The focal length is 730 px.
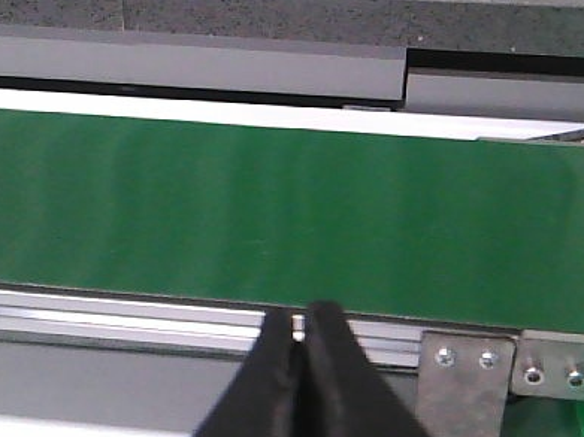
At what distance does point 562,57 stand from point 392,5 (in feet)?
0.46

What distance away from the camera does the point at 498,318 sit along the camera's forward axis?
0.911ft

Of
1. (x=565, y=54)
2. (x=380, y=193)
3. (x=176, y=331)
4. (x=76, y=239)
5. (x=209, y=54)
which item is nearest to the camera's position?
(x=176, y=331)

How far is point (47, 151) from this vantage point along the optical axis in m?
0.38

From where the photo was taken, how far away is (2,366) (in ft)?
1.15

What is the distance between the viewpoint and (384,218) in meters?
0.33

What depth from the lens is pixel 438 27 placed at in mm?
538

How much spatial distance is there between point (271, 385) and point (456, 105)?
530 millimetres

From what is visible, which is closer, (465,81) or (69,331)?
(69,331)

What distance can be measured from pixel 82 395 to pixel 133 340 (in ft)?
0.20

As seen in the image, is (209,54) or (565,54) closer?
(565,54)

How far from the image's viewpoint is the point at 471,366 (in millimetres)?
279

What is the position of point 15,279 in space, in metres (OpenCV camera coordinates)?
(-0.108, 0.024, 0.294)

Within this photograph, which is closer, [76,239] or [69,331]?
[69,331]

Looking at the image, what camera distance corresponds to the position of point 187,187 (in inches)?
13.91

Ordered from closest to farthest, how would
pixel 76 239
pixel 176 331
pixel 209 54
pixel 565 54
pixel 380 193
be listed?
pixel 176 331 < pixel 76 239 < pixel 380 193 < pixel 565 54 < pixel 209 54

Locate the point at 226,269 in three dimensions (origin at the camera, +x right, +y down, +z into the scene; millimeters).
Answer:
(-27, 20, 300)

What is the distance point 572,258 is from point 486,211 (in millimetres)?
45

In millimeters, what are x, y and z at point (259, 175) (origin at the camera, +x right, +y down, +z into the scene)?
(-16, -21, 364)

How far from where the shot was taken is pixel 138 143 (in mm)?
388

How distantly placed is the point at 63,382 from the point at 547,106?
1.384ft

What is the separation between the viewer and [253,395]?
0.09m

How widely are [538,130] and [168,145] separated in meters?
0.32
